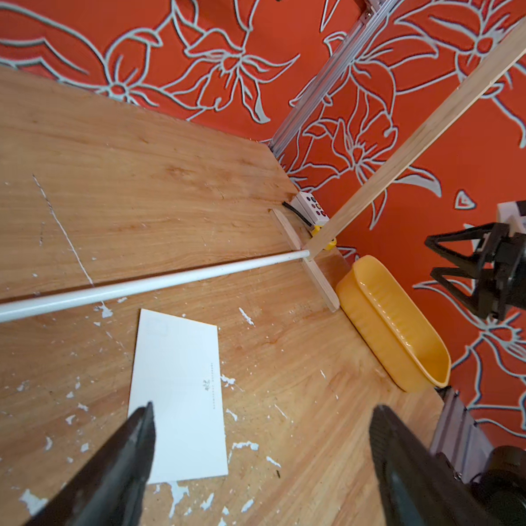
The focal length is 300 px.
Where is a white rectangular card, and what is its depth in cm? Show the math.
Location: (177, 355)
Opposite edges: (130, 397), (221, 390)
Size in pixels = sqrt((221 - 130)**2 + (397 - 390)**2) = 91 px
Real size ~ 9.1 cm
Distance from the camera = focal length * real size / size in pixels = 300 * 9.1 / 91 = 30.0 cm
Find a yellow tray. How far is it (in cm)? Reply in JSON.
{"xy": [425, 350], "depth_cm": 60.8}
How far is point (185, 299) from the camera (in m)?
0.361
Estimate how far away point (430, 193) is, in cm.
66.3
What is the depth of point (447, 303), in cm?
65.9
